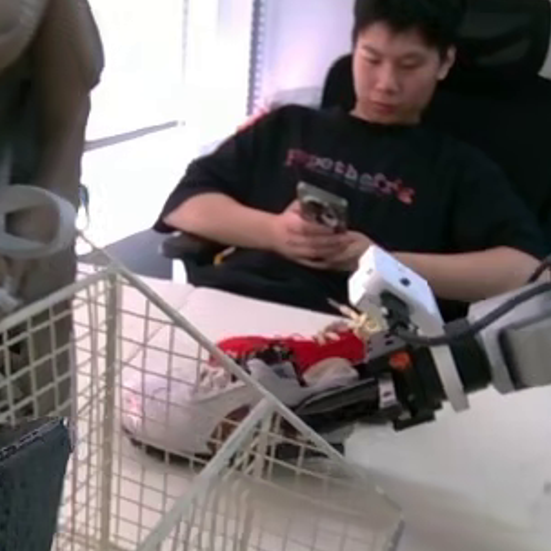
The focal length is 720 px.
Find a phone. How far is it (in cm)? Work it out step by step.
Pixel: (322, 206)
Edges: (299, 199), (347, 217)
Apparent size = √((347 − 299)² + (217 − 199)²) = 51 px
Actual size ≈ 7.2 cm
Distance = focal length × actual size / apparent size = 720 × 7.2 / 51 = 101.6 cm
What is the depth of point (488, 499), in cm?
50.3
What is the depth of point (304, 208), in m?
1.02
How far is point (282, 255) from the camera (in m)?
1.10
